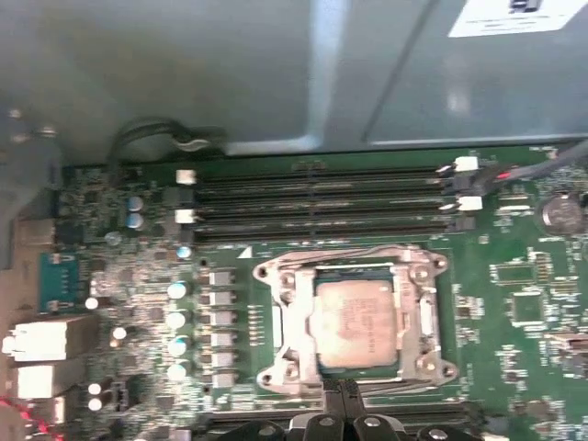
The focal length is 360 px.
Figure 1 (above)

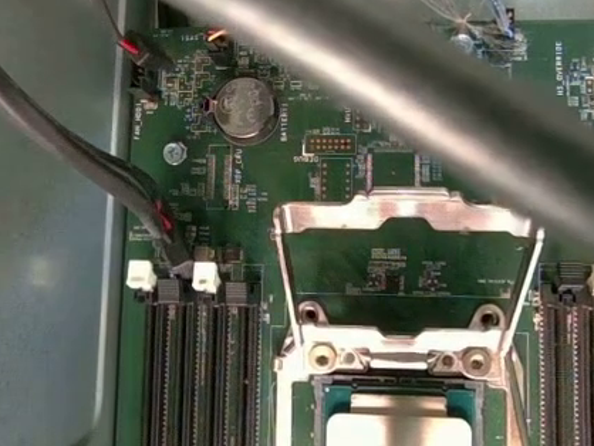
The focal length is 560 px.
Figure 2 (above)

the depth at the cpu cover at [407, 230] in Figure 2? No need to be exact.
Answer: About 177 millimeters
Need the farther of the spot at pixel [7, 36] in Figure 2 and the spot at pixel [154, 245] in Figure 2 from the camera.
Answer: The spot at pixel [154, 245] in Figure 2
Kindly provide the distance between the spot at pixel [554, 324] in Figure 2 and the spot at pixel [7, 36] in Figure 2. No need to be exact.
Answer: About 168 millimeters
